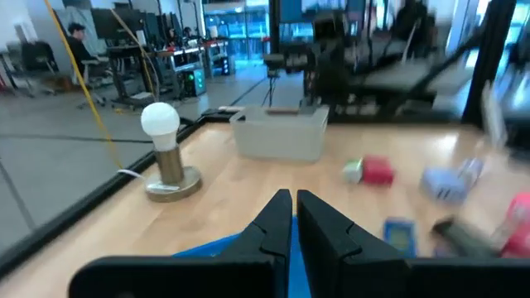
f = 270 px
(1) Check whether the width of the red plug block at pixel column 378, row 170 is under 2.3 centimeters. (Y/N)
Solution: N
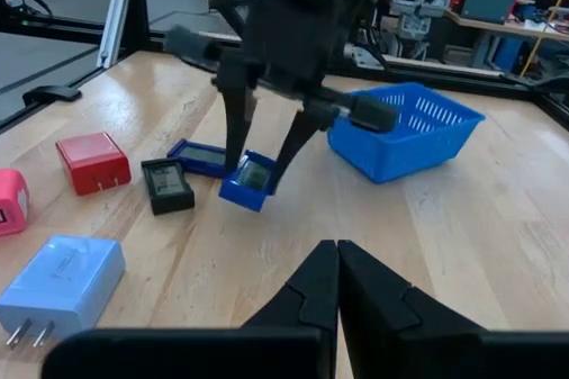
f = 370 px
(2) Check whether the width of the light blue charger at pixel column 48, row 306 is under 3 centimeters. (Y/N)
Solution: N
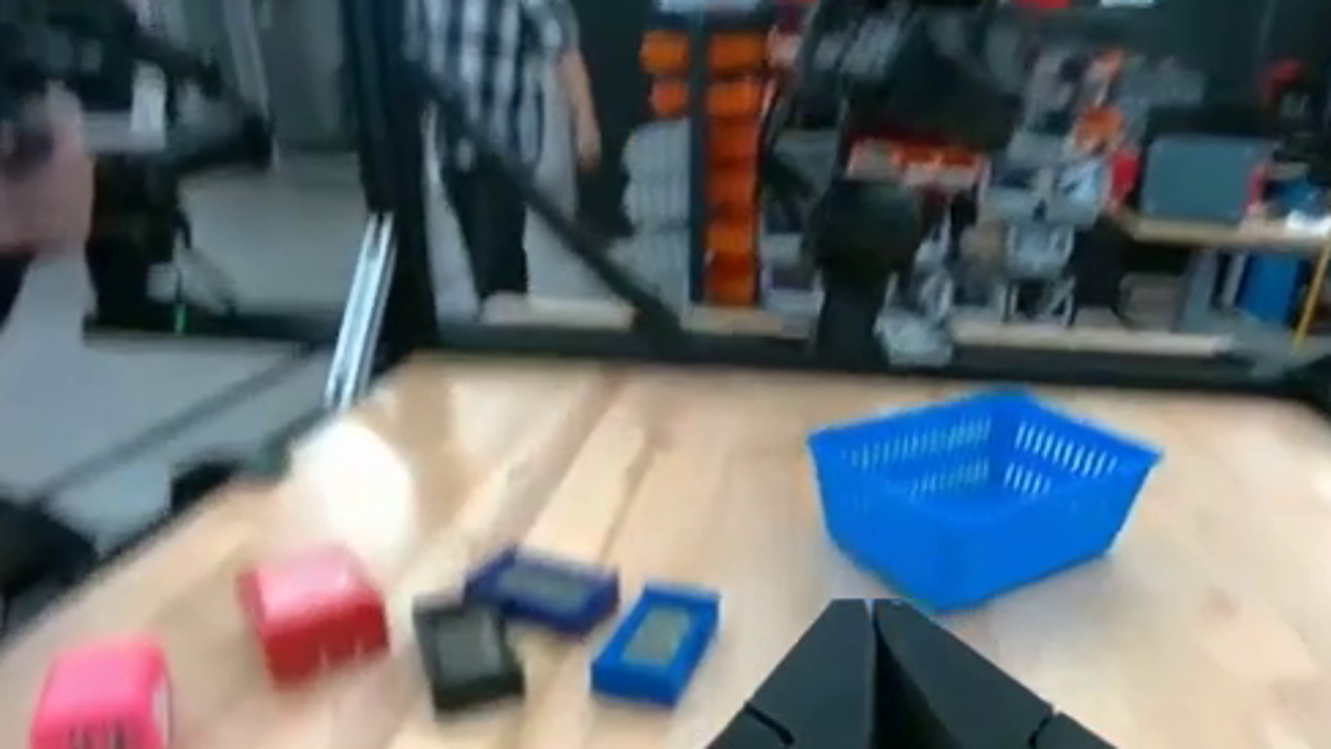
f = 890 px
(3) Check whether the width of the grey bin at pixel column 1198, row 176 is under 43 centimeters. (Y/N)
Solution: Y
